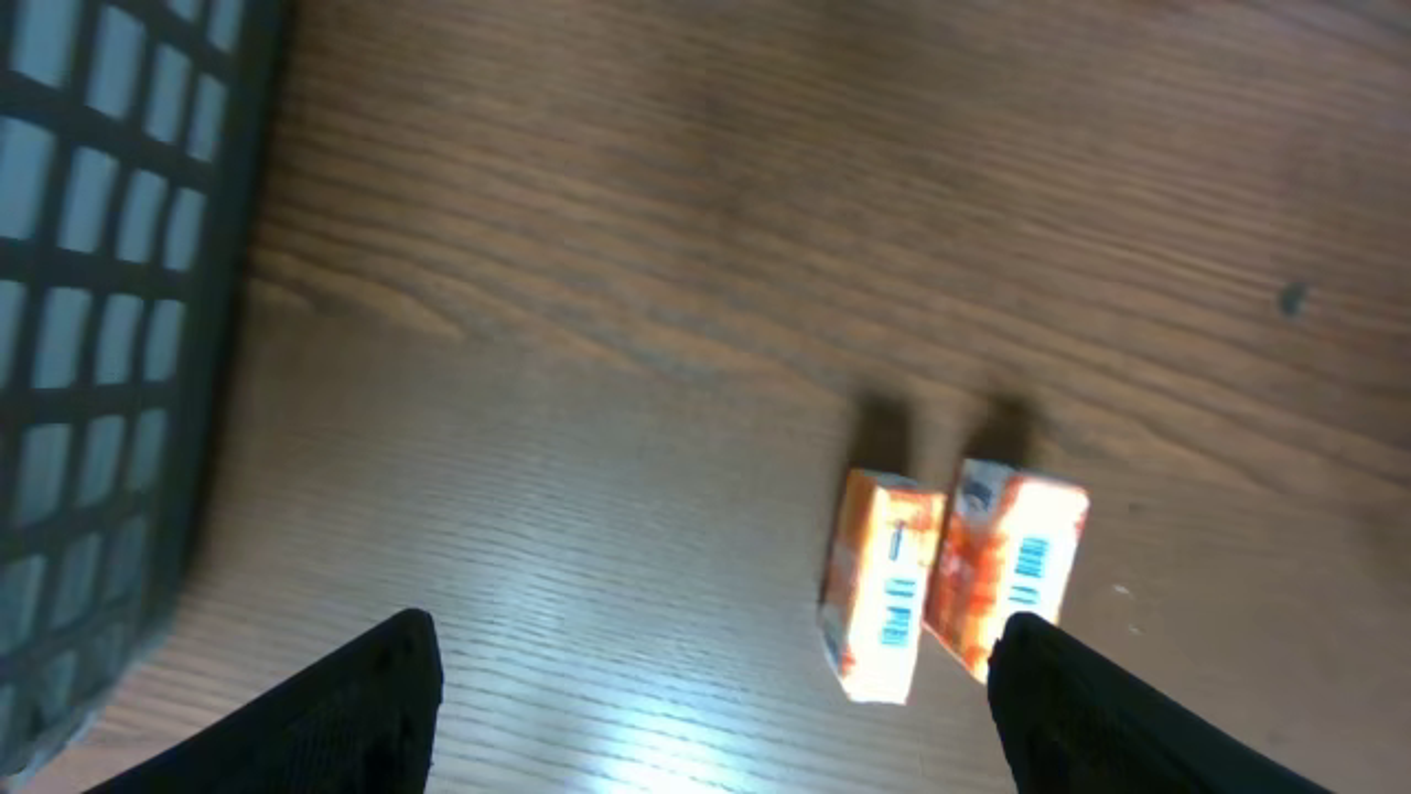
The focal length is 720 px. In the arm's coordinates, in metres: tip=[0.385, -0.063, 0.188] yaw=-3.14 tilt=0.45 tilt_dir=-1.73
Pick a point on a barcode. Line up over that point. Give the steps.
Barcode: pixel (1037, 548)
Going straight down, the gripper lands at: (670, 474)
Error right in the picture ≈ 0.125 m
Error up in the picture ≈ -0.018 m
Picture right, in the arm's axes = (cos(yaw), sin(yaw)) = (cos(-3.14), sin(-3.14)) = (-1.000, -0.002)
Picture up, in the arm's axes = (-sin(yaw), cos(yaw)) = (0.002, -1.000)
Move = error right × picture right + error up × picture up = 0.125 × (-1.000, -0.002) + (-0.018) × (0.002, -1.000) = (-0.125, 0.018) m
New position = tip + move = (0.385, -0.063) + (-0.125, 0.018) = (0.260, -0.045) m
Length of the move = √((-0.125)² + 0.018²) = 0.126 m
Lined up already (within 0.02 m)? 0.126 ≥ 0.02, so no
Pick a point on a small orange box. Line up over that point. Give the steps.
Small orange box: pixel (889, 517)
Going straight down, the gripper lands at: (670, 474)
Error right in the picture ≈ 0.073 m
Error up in the picture ≈ -0.007 m
Picture right, in the arm's axes = (cos(yaw), sin(yaw)) = (cos(-3.14), sin(-3.14)) = (-1.000, -0.002)
Picture up, in the arm's axes = (-sin(yaw), cos(yaw)) = (0.002, -1.000)
Move = error right × picture right + error up × picture up = 0.073 × (-1.000, -0.002) + (-0.007) × (0.002, -1.000) = (-0.073, 0.007) m
New position = tip + move = (0.385, -0.063) + (-0.073, 0.007) = (0.312, -0.056) m
Length of the move = √((-0.073)² + 0.007²) = 0.073 m
Lined up already (within 0.02 m)? 0.073 ≥ 0.02, so no
